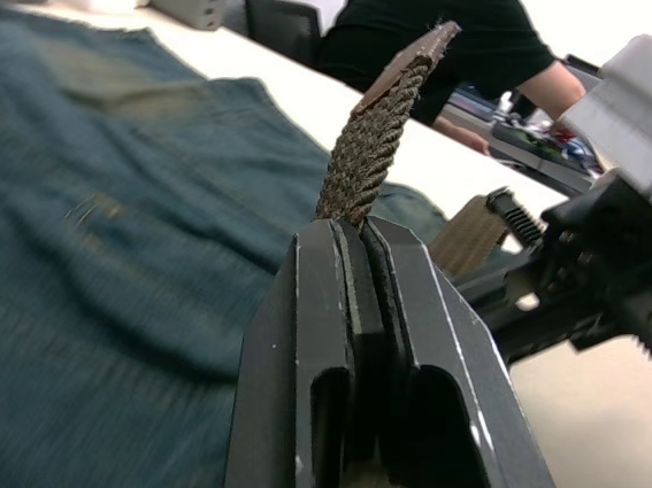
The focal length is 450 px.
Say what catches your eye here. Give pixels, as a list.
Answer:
- person (432,16)

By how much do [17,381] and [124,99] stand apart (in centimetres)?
27.1

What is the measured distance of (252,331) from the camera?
6.4cm

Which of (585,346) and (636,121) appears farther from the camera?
(585,346)

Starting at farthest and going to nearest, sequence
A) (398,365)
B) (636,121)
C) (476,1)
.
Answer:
(476,1)
(636,121)
(398,365)

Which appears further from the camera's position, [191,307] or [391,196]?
[391,196]

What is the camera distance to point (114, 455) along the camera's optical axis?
140mm

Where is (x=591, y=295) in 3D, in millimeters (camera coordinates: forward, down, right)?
(156, 18, 91)

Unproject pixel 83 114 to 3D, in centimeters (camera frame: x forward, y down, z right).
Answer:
(30.7, -9.1, -17.0)

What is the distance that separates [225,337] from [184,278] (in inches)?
1.42

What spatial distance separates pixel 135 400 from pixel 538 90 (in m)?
1.009

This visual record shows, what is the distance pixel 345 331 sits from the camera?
0.203ft

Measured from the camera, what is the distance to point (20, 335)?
16.0cm

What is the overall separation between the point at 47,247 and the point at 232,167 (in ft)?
0.535

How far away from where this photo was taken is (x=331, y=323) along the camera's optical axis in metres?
0.062

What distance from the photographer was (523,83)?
94.0cm

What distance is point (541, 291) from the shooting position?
0.170 meters

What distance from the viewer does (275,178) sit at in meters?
0.351
